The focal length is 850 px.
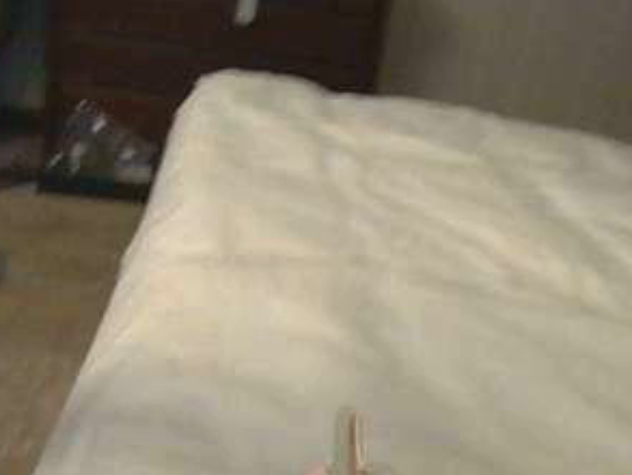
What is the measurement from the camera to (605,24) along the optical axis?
3.623 m

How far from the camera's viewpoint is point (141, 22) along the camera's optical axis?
9.735ft

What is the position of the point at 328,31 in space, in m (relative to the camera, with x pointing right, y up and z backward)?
(0.042, 0.708, -3.029)

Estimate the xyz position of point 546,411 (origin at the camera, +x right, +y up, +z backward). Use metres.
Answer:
(0.159, -0.120, -0.583)

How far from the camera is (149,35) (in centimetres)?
298.5

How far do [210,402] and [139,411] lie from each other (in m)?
0.045

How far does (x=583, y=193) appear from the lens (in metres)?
1.204

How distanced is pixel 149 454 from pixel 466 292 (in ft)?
1.167

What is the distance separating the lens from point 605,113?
3.751 m

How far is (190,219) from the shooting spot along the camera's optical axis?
2.805 ft

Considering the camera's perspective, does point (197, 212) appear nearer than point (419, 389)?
No

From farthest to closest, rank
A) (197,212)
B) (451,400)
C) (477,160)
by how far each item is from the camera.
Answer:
(477,160) > (197,212) > (451,400)

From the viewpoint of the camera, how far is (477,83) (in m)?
3.662

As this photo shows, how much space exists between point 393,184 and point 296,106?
420 mm

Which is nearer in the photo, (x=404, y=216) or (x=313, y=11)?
(x=404, y=216)

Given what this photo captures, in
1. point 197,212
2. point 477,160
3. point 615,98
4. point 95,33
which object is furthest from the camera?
point 615,98

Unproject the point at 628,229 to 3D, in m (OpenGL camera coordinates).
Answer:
(0.390, 0.008, -1.077)

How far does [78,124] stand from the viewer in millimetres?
3008

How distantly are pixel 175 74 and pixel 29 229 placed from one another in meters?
0.845

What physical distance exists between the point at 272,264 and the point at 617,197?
26.26 inches

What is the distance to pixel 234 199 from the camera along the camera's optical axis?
0.928 meters

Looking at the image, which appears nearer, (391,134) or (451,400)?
(451,400)

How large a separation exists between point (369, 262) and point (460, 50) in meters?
2.973
